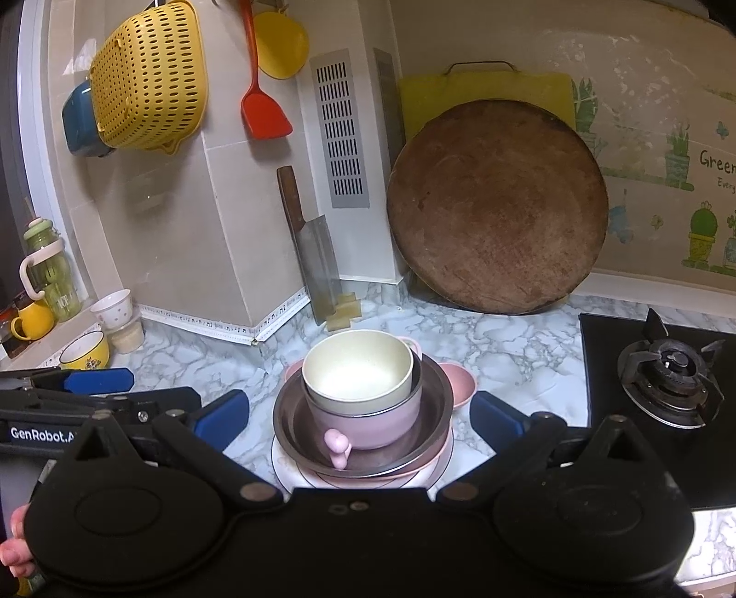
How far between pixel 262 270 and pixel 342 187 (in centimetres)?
21.5

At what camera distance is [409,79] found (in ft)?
1.738

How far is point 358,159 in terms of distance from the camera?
1.840 ft

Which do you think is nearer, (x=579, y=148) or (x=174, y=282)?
(x=579, y=148)

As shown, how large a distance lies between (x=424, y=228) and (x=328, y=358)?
310mm

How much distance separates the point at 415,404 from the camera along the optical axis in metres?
0.317

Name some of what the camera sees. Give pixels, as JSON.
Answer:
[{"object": "stove", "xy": [667, 373]}]

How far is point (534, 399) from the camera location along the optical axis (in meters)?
0.408

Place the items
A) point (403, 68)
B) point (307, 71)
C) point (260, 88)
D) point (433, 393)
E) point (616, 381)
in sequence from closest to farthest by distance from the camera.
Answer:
point (433, 393)
point (616, 381)
point (260, 88)
point (307, 71)
point (403, 68)

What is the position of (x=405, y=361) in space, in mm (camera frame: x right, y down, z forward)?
(46, 50, 346)

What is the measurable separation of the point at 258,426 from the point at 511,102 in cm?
58.5

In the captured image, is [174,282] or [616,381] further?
[174,282]

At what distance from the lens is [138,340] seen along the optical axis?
0.673 metres

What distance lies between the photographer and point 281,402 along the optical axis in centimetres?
35.8

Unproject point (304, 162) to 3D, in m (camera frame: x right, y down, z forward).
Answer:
(-0.104, -0.279, 0.585)

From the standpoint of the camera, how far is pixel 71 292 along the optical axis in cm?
59.5

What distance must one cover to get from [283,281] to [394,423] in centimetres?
36.0

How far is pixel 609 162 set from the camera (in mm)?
468
